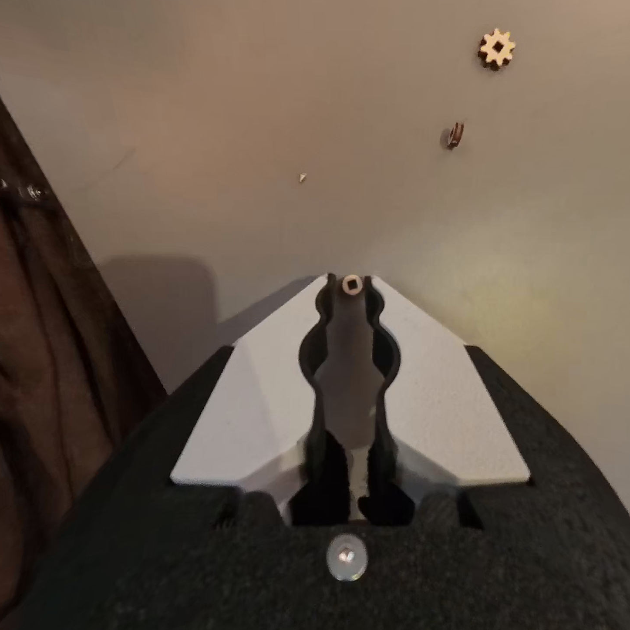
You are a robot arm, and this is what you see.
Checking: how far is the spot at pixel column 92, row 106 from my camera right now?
about 6.3 inches
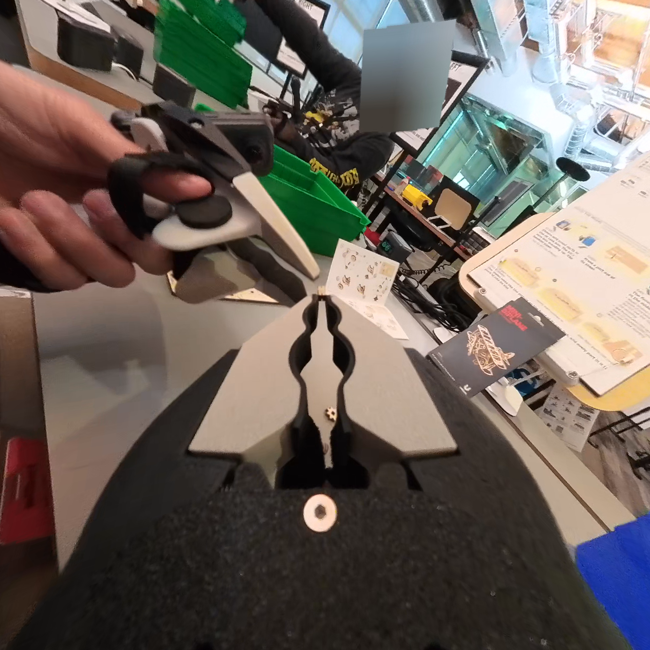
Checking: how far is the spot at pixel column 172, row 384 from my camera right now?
about 8.1 inches
